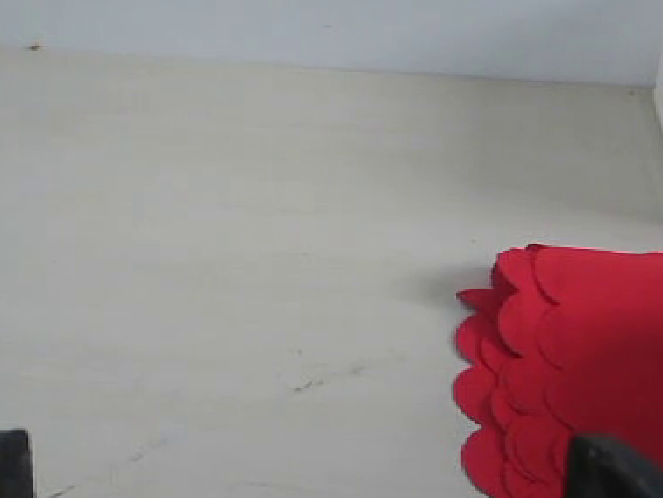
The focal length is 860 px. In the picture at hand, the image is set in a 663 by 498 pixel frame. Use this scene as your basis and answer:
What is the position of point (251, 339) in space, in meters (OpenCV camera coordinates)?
(-0.034, 0.039, 0.369)

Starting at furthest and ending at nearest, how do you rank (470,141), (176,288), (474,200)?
(470,141) → (474,200) → (176,288)

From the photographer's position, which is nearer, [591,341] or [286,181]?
[591,341]

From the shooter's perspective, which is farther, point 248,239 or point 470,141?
point 470,141

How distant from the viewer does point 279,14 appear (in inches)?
23.63

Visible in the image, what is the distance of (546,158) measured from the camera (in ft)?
1.725

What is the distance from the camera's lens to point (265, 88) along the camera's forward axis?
1.920ft

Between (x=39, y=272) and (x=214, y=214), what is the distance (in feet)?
0.315

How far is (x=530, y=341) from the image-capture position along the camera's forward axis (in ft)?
1.166

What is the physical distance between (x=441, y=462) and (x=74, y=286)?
18.4 centimetres

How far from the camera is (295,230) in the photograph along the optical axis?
44.3cm

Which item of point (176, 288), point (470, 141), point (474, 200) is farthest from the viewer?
point (470, 141)

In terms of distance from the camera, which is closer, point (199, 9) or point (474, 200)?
point (474, 200)

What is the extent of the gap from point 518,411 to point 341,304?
0.319 feet

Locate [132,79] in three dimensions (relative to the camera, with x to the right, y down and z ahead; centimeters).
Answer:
(-13.5, -11.5, 58.3)

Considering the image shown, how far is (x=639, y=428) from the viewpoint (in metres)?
0.325

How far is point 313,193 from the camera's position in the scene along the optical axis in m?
0.474

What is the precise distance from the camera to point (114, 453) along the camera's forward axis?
0.311m

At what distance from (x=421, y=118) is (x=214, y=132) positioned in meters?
0.135

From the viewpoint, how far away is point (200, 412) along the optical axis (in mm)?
331

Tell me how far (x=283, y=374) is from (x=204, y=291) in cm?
6.6

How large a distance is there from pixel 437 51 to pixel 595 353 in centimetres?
31.6

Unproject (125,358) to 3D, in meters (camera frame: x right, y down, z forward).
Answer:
(-0.085, 0.045, 0.353)
